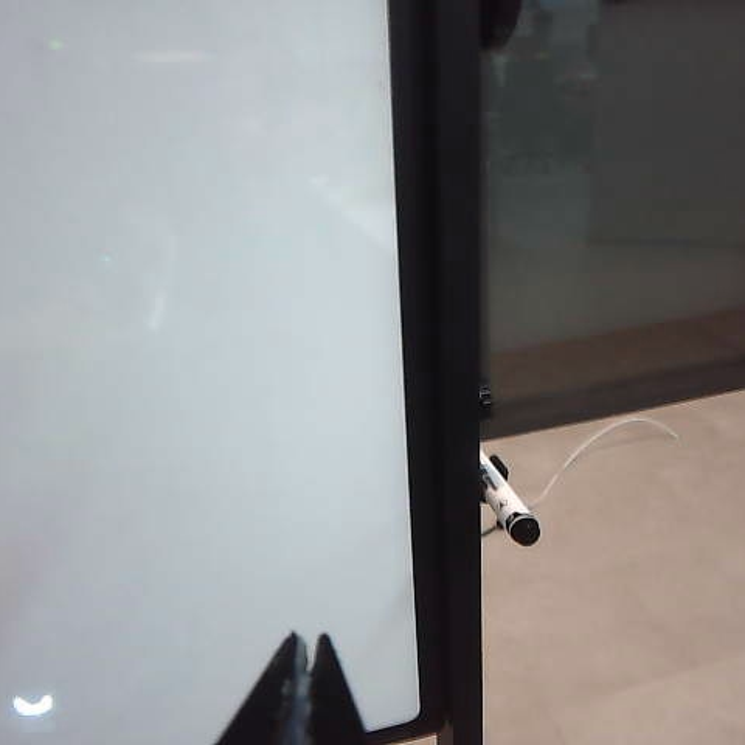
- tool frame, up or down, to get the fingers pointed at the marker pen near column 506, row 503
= down
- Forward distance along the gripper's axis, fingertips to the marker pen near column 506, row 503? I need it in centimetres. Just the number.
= 21.2
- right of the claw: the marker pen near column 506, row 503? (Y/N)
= Y
